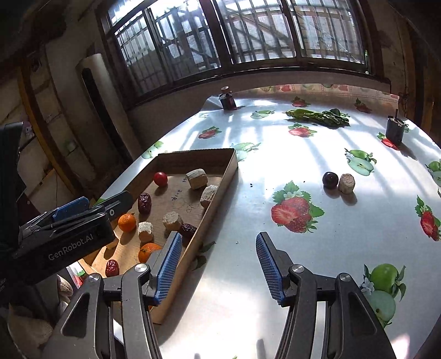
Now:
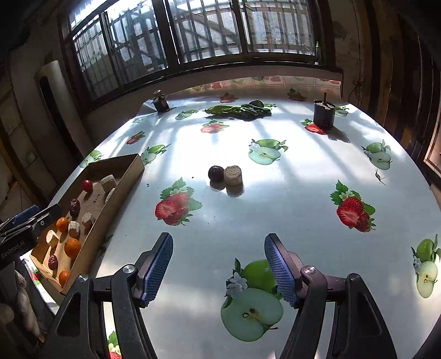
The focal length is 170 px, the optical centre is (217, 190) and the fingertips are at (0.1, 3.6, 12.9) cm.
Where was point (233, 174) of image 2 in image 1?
[349, 182]
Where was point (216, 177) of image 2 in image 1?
[332, 184]
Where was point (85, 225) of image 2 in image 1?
[168, 227]
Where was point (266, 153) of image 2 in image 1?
[361, 164]
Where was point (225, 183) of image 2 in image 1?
[339, 190]
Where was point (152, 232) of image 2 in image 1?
[276, 239]
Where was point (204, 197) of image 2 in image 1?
[323, 203]
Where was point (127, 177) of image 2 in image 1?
[227, 174]
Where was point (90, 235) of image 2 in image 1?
[193, 239]
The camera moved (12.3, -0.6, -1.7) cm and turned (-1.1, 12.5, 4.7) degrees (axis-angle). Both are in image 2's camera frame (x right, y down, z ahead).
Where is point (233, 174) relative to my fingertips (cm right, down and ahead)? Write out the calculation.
In image 1: (349, 182)
Lens distortion: too large to triangulate
Depth ≈ 24.8 cm
Right of the camera ≈ 2.3 cm
Down from the camera ≈ -2.5 cm
From the fingertips = (right, down, depth) - fingertips = (2.3, -2.5, 24.8) - (0.1, 3.6, 12.9) = (2.2, -6.1, 11.9) cm
Would the fingertips close on that exact spot? no
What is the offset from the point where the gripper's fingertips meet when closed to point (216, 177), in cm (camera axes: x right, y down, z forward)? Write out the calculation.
In image 1: (332, 184)
Lens distortion: too large to triangulate
Depth ≈ 26.2 cm
Right of the camera = (x - centre x) × depth / focal length = (216 - 217) × 26.2 / 170 = -0.2 cm
Down from the camera = (y - centre y) × depth / focal length = (177 - 190) × 26.2 / 170 = -2.0 cm
From the fingertips = (right, down, depth) - fingertips = (-0.2, -2.0, 26.2) - (0.1, 3.6, 12.9) = (-0.3, -5.6, 13.3) cm
Would the fingertips close on that exact spot? no
